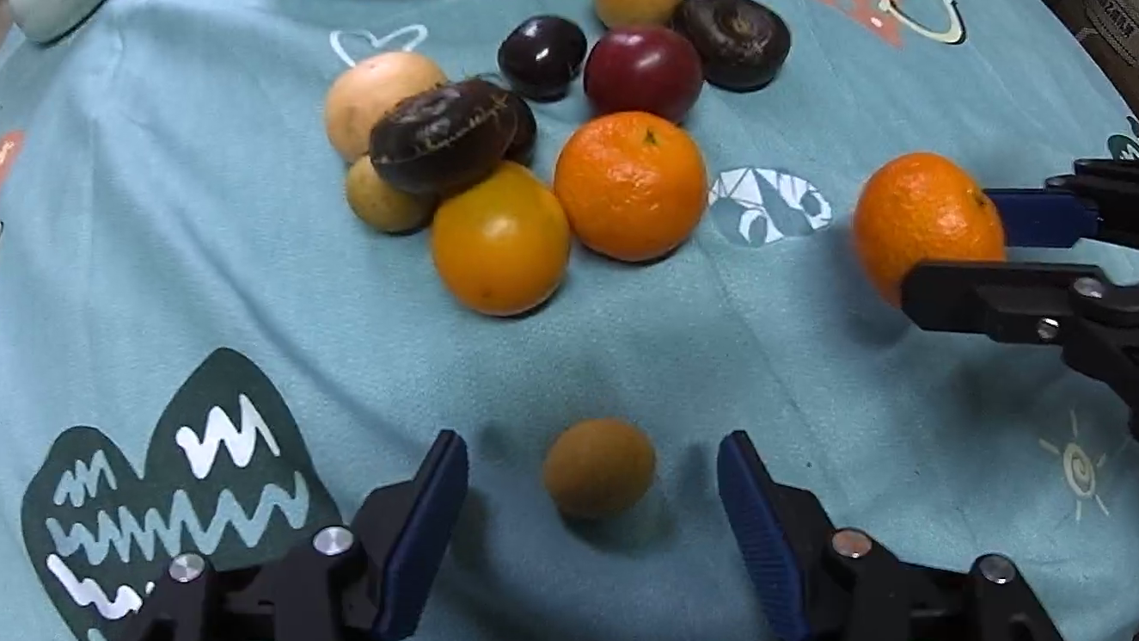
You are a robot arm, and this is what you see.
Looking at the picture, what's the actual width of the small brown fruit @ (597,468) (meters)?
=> 0.027 meters, roughly.
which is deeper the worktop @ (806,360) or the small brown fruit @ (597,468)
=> The worktop, I'd say.
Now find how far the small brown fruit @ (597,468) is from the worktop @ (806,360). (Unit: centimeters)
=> Estimated: 7.5 centimeters.
